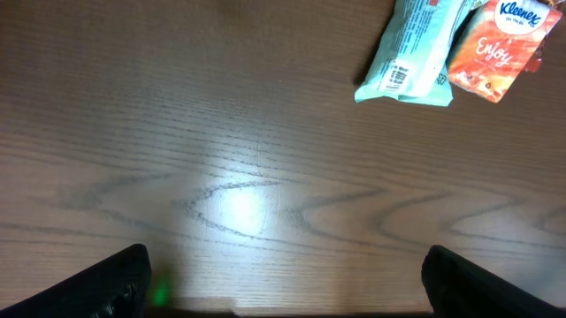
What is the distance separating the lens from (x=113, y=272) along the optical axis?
77 mm

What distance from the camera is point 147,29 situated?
215 mm

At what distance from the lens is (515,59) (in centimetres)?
22.8

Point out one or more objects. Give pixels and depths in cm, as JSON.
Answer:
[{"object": "orange tissue pack", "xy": [495, 49], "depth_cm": 22.7}, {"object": "teal tissue pack", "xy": [411, 44], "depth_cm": 21.3}, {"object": "barcode", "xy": [400, 77], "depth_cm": 22.6}]

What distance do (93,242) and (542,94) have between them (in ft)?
1.588

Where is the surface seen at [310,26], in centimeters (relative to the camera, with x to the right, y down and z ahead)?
(2.1, -10.9, 23.3)

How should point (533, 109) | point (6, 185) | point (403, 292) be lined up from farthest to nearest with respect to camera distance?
point (403, 292)
point (533, 109)
point (6, 185)

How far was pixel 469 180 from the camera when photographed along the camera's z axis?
32.7 centimetres

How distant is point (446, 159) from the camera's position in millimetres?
310

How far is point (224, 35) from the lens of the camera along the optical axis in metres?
0.226

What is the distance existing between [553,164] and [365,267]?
10.02 inches

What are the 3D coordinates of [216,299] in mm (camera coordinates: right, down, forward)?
(-82, 169, 344)

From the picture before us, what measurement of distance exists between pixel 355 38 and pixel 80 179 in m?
0.272

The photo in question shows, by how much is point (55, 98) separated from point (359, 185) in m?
0.284

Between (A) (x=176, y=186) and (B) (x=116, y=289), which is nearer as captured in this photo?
(B) (x=116, y=289)

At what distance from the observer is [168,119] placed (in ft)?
0.808

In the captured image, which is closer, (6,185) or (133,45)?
(133,45)

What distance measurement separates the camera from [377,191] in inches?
12.33
